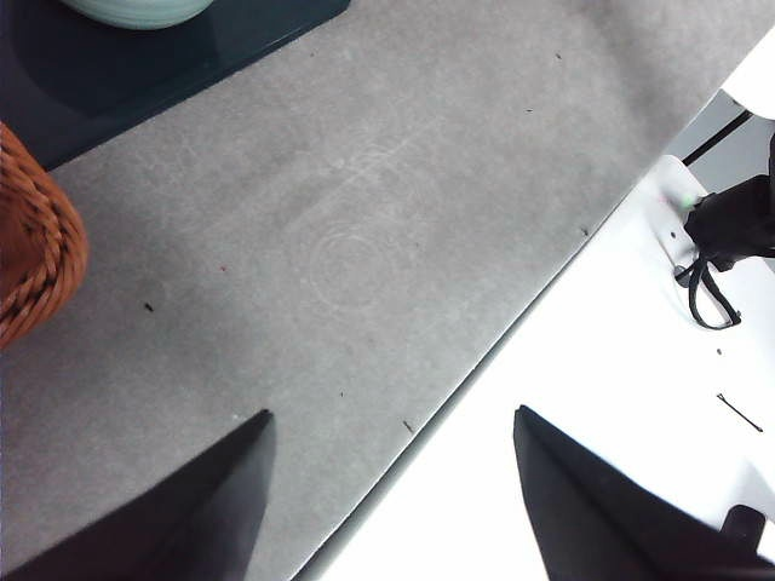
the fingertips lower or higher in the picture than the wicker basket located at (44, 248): Lower
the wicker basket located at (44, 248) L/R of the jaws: Left
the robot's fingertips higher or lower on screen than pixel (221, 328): Lower
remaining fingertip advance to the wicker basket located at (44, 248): 106 mm
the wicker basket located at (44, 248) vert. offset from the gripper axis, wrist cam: Up: 10 mm
